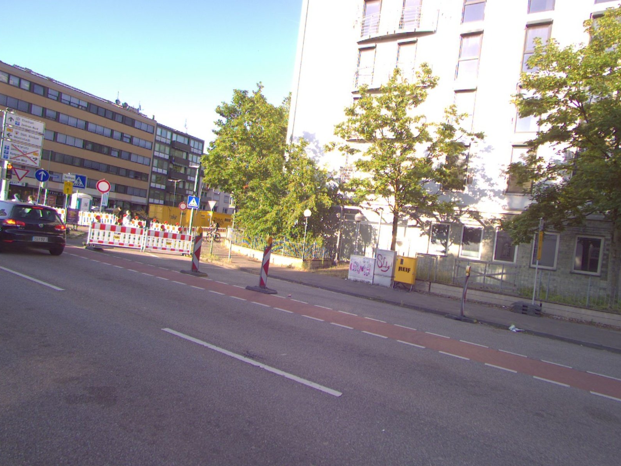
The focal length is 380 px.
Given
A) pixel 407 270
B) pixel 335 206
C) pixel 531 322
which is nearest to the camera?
pixel 531 322

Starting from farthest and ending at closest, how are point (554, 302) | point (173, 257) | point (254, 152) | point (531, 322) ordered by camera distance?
point (254, 152) > point (173, 257) > point (554, 302) > point (531, 322)

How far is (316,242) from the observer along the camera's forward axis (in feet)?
62.9

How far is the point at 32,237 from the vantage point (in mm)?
11360

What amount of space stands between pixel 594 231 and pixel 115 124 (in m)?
68.8

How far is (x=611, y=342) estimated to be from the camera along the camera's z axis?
9.31 m

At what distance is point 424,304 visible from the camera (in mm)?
11994

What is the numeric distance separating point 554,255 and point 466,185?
16.5 feet

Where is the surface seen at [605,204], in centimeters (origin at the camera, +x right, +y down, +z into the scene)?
(884, -83, 1115)

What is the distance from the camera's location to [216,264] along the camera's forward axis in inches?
684

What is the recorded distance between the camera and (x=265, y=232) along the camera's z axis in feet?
66.5

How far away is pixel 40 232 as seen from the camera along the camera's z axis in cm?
1153

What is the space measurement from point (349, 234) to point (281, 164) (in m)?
5.48

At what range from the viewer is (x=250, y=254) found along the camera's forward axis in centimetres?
2102

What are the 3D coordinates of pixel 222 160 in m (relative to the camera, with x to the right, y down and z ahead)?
(-4.75, -3.78, 21.12)

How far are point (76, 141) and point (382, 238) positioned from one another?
57858mm

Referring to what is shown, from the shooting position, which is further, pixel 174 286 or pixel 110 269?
pixel 110 269

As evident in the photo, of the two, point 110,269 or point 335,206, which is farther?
point 335,206

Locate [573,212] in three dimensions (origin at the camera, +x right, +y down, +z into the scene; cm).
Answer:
(939, -71, 1328)

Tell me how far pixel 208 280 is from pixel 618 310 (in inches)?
494

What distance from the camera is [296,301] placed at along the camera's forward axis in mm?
9519

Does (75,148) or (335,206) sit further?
(75,148)

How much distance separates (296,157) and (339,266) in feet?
20.5
